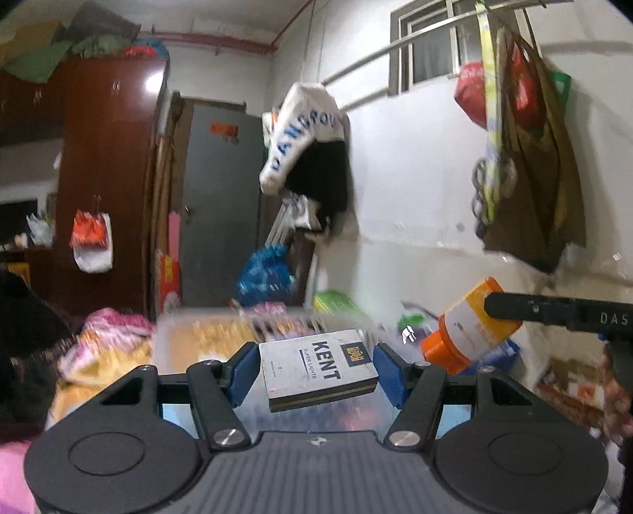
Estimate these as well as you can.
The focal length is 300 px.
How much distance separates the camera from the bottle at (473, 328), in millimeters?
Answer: 183 mm
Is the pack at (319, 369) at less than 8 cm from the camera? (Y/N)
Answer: N
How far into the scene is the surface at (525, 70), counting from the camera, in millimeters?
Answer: 542 mm
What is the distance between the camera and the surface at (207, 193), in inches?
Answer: 98.3 in
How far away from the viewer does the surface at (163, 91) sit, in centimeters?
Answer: 212.0 cm
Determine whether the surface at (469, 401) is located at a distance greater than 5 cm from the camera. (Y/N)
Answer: Y
